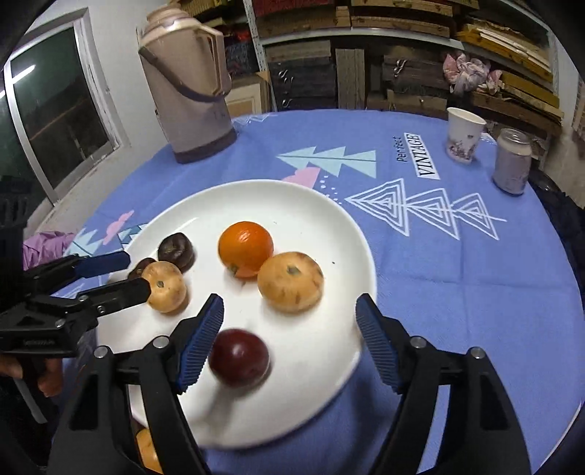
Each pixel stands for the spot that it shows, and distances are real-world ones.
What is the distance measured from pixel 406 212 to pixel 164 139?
1604 millimetres

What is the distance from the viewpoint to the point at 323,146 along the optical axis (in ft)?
1.203

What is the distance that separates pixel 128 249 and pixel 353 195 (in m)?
0.277

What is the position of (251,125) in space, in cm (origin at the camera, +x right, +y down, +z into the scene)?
(-9.5, -28.9, 50.7)

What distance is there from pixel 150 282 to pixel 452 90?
4.479 feet

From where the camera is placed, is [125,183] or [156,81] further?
[125,183]

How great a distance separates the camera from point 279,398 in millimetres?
116

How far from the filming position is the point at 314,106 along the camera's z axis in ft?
3.881

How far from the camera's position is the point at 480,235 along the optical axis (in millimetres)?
183

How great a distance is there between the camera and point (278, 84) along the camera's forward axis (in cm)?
113.2

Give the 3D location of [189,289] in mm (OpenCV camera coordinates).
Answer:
(-95, 47, 197)

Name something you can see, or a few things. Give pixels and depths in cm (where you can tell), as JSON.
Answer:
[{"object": "dark red fruit", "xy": [240, 356], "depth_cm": 11.3}, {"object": "white plate", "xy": [292, 204], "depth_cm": 23.0}, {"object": "paper cup", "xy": [464, 135], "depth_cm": 24.8}, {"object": "can", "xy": [512, 160]}, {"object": "beige thermos jug", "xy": [190, 84], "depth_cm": 32.2}]

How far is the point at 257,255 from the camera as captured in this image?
16.6 cm

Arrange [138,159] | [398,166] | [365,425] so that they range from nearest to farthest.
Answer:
[365,425], [398,166], [138,159]

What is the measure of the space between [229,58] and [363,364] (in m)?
1.613

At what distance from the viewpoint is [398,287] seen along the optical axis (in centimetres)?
17.1

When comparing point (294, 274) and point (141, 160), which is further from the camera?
point (141, 160)

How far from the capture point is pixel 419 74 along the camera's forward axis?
2.589ft
